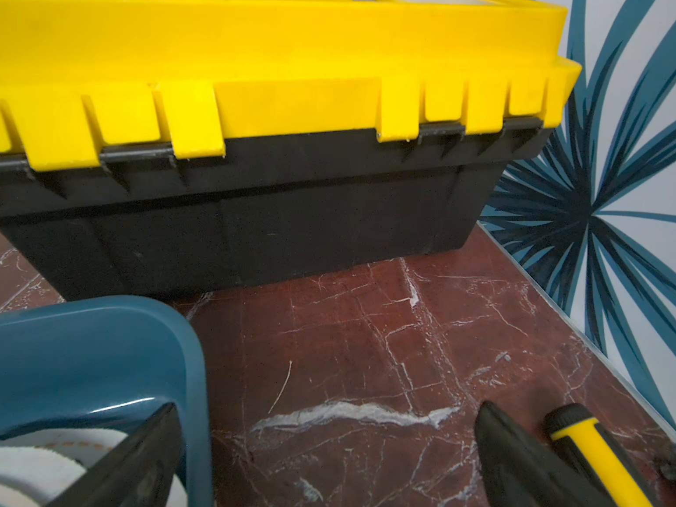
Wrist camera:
Measured in 3D, the distance from the surface at (206,21) to the surface at (410,484) is two hundred thirty-two millimetres.
The surface at (581,444) and the surface at (304,139) sit about two hundred eleven millimetres from each other.
Looking through the camera, the surface at (306,193) is about one hundred eighty-seven millimetres away.
Along the camera's viewing axis, the surface at (206,21) is one hundred twenty millimetres out.
From where the picture was taken, the surface at (581,444) is about one hundred sixty-six millimetres away.
